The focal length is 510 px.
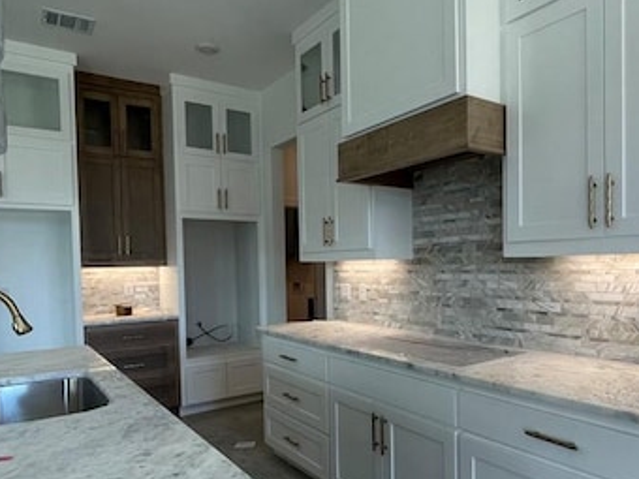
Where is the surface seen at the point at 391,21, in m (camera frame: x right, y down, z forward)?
(0.35, -1.00, 2.41)

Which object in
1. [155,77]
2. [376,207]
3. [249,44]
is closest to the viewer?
[376,207]

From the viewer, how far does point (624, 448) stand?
1332 mm

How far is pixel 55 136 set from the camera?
4.14 metres

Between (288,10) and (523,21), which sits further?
(288,10)

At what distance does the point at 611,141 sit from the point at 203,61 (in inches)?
130

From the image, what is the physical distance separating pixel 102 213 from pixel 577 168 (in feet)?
12.6

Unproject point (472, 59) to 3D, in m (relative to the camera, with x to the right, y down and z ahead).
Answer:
(0.63, -0.72, 2.05)

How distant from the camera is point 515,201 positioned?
204 cm

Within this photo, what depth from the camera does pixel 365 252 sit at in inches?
118

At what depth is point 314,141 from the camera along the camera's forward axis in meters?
3.43

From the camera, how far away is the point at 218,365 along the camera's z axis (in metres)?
4.55

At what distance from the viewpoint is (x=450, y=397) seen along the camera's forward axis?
193 cm

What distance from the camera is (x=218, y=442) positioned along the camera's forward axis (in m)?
3.77

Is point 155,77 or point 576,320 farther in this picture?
point 155,77

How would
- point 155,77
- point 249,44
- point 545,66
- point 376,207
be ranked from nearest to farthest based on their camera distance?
point 545,66
point 376,207
point 249,44
point 155,77

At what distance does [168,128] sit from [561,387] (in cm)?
398

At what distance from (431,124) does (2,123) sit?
1559mm

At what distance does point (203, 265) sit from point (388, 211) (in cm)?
274

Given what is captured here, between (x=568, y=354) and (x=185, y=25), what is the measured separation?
3.12 metres

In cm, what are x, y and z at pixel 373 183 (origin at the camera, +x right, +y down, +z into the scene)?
(32, -31, 292)

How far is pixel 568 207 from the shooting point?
6.00 feet

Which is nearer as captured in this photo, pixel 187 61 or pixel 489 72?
pixel 489 72
